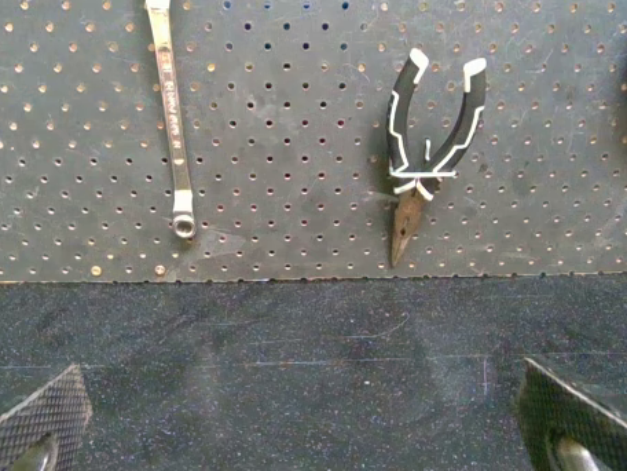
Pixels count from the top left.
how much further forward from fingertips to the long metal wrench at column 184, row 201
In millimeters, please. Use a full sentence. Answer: Along where the gripper points, the separation between its tips and the long metal wrench at column 184, row 201 is 233 mm.
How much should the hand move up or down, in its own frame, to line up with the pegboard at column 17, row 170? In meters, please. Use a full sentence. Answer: The up/down offset of the pegboard at column 17, row 170 from the tool axis, in gripper coordinates, is 0.037 m down.
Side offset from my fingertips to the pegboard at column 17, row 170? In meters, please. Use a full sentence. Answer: The TCP must translate sideways to align with the pegboard at column 17, row 170, by 0.220 m to the left.
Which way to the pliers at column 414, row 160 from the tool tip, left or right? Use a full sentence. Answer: For alignment with the pliers at column 414, row 160, the direction of travel is right.
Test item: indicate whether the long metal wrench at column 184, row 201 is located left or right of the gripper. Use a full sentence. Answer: In this image, the long metal wrench at column 184, row 201 sits on the gripper's left.
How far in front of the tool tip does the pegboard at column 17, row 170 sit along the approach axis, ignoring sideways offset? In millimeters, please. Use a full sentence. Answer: The approach-axis offset between the TCP and the pegboard at column 17, row 170 is 230 mm.
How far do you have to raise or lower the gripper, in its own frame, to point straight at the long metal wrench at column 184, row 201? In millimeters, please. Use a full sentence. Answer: For the arm to point straight at the long metal wrench at column 184, row 201, its up/down shift in the gripper's own frame is 61 mm down.
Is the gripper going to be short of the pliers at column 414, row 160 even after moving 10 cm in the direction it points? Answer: Yes.
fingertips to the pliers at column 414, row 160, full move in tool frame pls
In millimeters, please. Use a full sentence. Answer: The TCP reaches the pliers at column 414, row 160 after a tool-frame translation of 77 mm to the right, 33 mm down and 257 mm forward.
